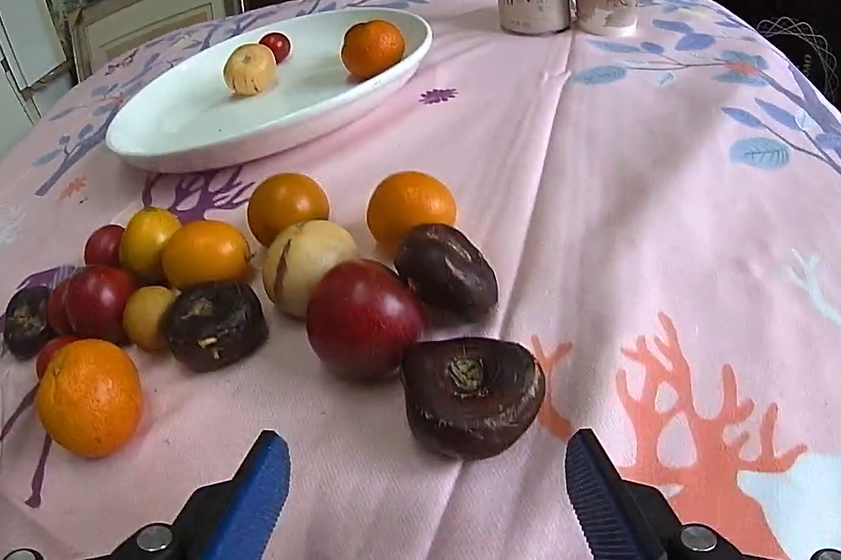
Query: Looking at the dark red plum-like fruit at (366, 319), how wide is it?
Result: Approximately 3.8 centimetres.
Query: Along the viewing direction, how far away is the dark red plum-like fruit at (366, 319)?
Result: I'd estimate 15.7 centimetres.
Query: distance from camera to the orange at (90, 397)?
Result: The camera is 15.0 centimetres from the orange at (90, 397).
